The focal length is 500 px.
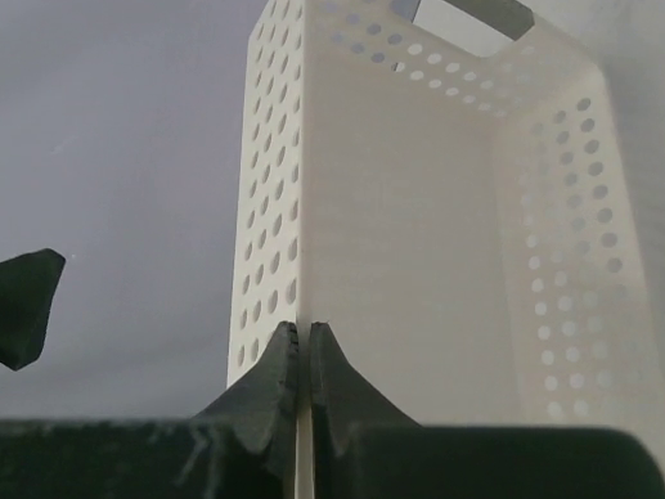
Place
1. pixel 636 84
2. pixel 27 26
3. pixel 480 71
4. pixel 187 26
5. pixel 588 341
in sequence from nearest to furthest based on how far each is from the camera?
pixel 588 341
pixel 480 71
pixel 636 84
pixel 27 26
pixel 187 26

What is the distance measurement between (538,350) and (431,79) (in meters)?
0.17

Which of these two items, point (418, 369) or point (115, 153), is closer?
point (418, 369)

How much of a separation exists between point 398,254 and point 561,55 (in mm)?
155

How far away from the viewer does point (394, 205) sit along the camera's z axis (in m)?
0.27

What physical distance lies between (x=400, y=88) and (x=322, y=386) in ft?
0.78

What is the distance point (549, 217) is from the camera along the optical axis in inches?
11.71

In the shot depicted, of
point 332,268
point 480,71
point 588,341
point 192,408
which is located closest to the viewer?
point 332,268

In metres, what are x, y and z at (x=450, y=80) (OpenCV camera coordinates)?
(0.070, -0.100, 0.304)

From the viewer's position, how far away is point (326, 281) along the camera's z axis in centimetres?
23.3

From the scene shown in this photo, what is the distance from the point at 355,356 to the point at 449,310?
0.07m

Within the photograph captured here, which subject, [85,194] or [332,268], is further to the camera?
[85,194]

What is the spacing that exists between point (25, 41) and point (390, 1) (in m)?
0.44

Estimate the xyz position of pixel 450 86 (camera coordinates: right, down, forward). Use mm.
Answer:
(71, -97, 308)

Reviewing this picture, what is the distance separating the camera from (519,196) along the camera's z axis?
31.4 centimetres

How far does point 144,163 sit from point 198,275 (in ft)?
0.58

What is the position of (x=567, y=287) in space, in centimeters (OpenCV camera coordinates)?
(13.1, 2.1, 28.2)

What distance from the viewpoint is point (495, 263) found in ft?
0.98

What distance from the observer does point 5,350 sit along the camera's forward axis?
0.893 ft

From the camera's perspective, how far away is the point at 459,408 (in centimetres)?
25.5

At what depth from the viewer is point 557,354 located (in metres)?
0.28

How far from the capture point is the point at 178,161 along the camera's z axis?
636 mm

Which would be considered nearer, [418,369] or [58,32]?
[418,369]
